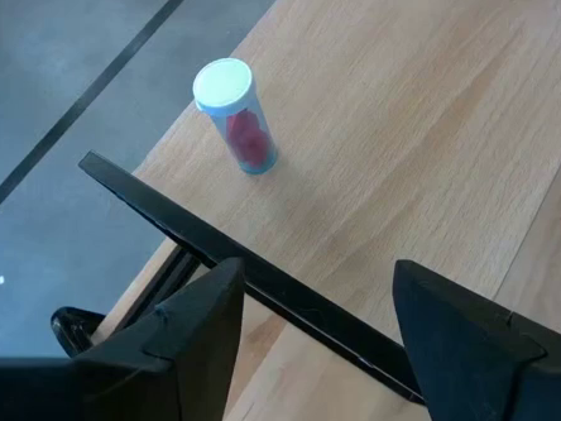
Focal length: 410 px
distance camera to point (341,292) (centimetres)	19
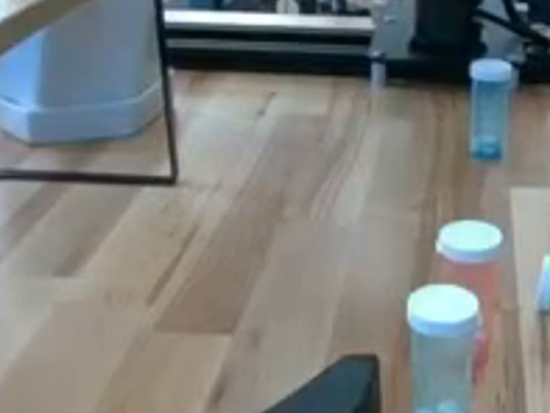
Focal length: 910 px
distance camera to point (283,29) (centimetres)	82
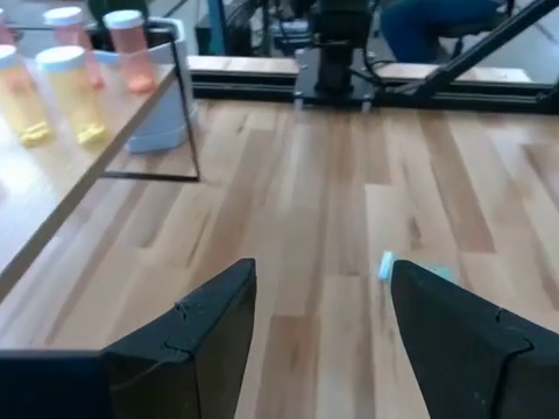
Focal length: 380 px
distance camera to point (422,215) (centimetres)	42
